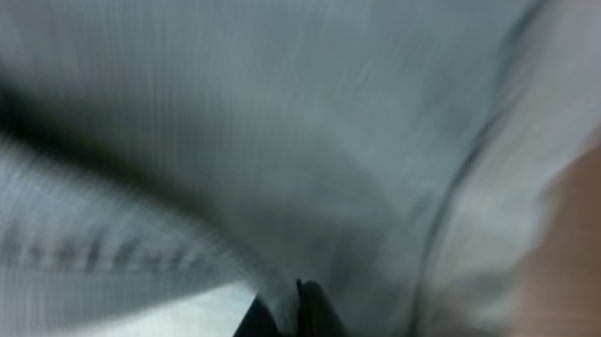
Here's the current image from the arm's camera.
lens-to-point at (210, 115) distance: 12.7 centimeters.
the point at (145, 260) depth value: 14.1 centimeters.
estimated depth of the point at (535, 15): 13.3 centimeters.
the point at (163, 283) z distance from camera: 14.5 centimeters.
the point at (535, 15) ↔ the point at (210, 115) distance: 11.5 centimeters.
depth reading for the point at (345, 48): 12.6 centimeters.
